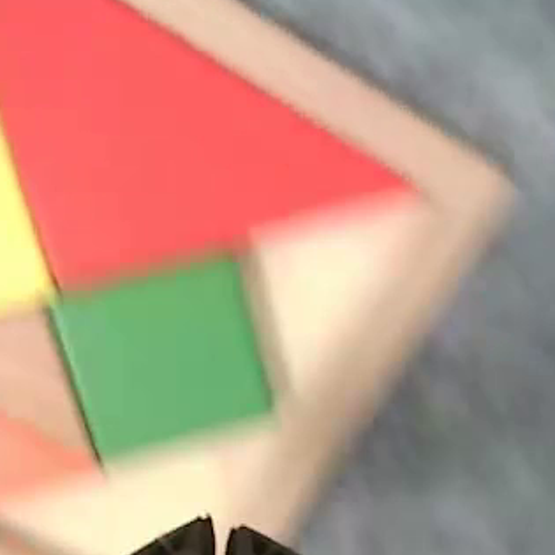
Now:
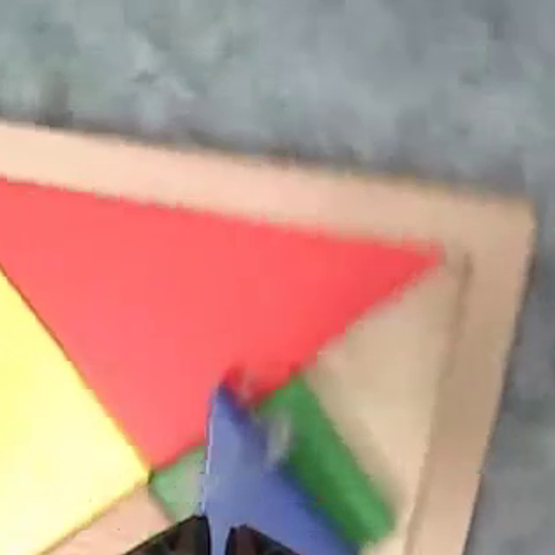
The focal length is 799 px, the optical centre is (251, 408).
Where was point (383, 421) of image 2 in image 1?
[299, 332]
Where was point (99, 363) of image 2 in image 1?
[41, 166]
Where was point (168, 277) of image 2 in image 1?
[146, 104]
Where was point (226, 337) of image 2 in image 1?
[183, 190]
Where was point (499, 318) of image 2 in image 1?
[441, 270]
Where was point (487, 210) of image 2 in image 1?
[469, 164]
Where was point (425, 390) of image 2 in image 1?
[349, 316]
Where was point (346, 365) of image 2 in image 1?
[285, 265]
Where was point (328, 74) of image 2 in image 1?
out of view
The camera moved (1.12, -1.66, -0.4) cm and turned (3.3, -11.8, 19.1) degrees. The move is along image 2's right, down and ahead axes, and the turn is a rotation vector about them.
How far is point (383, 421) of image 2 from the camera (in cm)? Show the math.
In image 1: (299, 332)
Lens distortion: small
Corrected for the turn = (299, 332) rotated by (-3.3, 11.8, -19.1) degrees = (444, 336)
Parallax in y = 336 - 421 = -85 px
Pixels from centre = 336 - 408 = -72 px
Depth = (focal length * move down - pixels from centre * move ahead) / parallax = (799 * (-1.66) - (-72) * (-0.4)) / (-85) = (-1326.34 - 28.8) / (-85) = -1355.14 / (-85) = 15.9 cm
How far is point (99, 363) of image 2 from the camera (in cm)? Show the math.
In image 1: (41, 166)
Lens distortion: small
Corrected for the turn = (41, 166) rotated by (-3.3, 11.8, -19.1) degrees = (153, 274)
Parallax in y = 274 - 363 = -89 px
Pixels from centre = 274 - 408 = -134 px
Depth = (focal length * move down - pixels from centre * move ahead) / parallax = (799 * (-1.66) - (-134) * (-0.4)) / (-89) = (-1326.34 - 53.6) / (-89) = -1379.94 / (-89) = 15.5 cm
